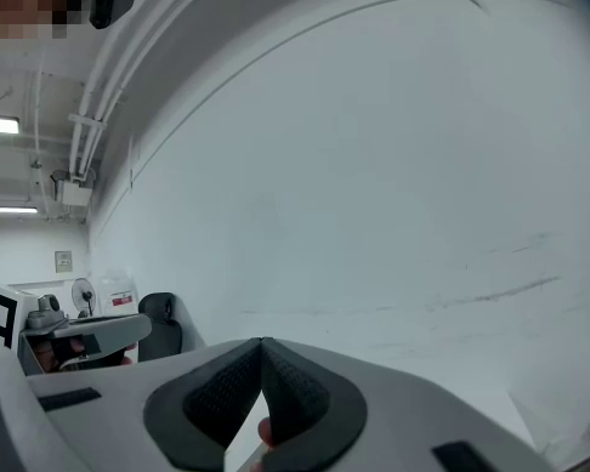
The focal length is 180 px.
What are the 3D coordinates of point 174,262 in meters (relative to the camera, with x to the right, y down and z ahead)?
(-0.682, 0.149, 0.887)

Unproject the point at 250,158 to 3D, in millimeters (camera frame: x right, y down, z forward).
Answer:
(-168, -311, 683)

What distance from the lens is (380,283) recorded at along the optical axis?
1.563ft

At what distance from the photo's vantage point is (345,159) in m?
0.533

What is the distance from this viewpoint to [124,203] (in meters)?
1.363

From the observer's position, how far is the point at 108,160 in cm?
184.0

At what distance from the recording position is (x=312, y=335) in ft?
1.780

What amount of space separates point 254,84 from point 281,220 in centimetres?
66.5

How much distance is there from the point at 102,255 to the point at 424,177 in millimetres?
3636

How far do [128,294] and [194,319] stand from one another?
96.5cm

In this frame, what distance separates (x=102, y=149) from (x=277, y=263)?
3.727 meters

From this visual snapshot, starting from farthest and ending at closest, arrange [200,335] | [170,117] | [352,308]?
1. [170,117]
2. [200,335]
3. [352,308]

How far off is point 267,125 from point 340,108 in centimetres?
28.0

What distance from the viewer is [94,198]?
2.297 metres

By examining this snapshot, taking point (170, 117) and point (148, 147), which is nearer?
point (170, 117)

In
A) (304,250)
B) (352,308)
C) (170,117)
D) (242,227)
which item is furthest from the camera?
(170,117)

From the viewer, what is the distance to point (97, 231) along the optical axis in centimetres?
203.1

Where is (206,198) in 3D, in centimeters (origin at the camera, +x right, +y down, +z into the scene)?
(-40.6, -18.2, 78.1)

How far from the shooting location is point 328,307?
53.0 cm

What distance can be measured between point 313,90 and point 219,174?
0.514 metres

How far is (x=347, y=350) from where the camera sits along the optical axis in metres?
0.493

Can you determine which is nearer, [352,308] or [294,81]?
[352,308]
